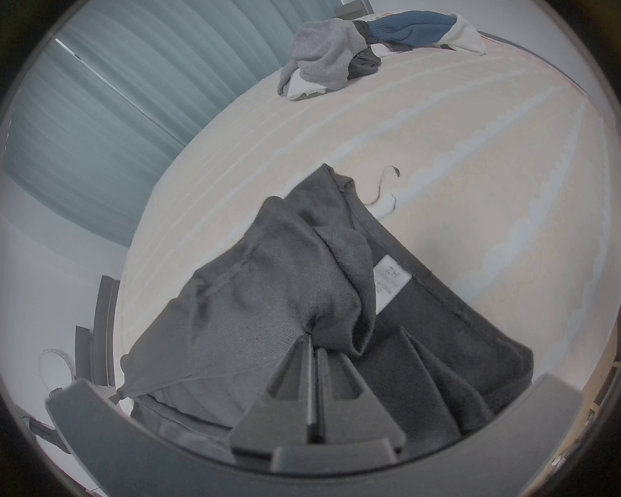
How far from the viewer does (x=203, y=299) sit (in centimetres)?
14.2

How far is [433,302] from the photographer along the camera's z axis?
0.076 m

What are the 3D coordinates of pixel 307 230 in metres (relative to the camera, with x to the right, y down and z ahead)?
(-0.002, -0.012, 0.111)

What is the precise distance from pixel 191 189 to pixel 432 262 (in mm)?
446

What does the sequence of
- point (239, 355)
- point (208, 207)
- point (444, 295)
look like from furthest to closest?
point (208, 207) > point (239, 355) > point (444, 295)

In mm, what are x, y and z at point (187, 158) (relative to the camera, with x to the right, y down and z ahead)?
(-545, -401, 578)

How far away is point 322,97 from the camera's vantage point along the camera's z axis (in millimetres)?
222

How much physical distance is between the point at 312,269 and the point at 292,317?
3.3cm

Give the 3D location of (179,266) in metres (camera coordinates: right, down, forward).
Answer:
(-0.200, 0.026, 0.216)

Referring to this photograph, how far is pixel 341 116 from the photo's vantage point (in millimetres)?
176

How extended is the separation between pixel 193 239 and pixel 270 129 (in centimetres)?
22.0

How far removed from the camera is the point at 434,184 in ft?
0.329

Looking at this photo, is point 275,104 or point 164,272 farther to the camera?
point 275,104

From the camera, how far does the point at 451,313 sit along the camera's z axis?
0.069 meters

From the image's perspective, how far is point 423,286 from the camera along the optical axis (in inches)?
3.25

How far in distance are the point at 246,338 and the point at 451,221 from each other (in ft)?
0.530

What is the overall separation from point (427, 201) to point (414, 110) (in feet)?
0.416

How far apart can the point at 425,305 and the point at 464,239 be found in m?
0.050

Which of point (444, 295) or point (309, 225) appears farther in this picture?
point (309, 225)

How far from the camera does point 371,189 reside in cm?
12.3

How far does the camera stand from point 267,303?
11.2 cm

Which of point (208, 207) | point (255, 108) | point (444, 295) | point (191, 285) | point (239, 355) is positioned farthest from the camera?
point (255, 108)
